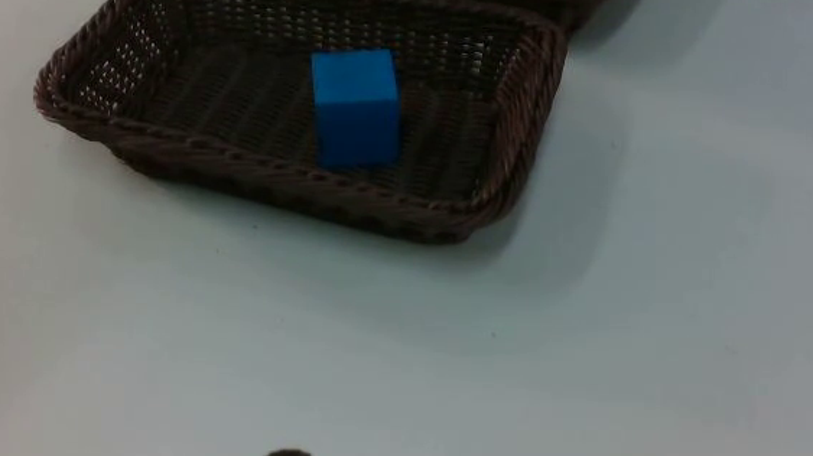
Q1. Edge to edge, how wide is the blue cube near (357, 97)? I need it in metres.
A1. 0.048 m

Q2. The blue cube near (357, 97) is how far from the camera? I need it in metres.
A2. 0.511 m

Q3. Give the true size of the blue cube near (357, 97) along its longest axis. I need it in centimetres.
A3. 6.8 cm

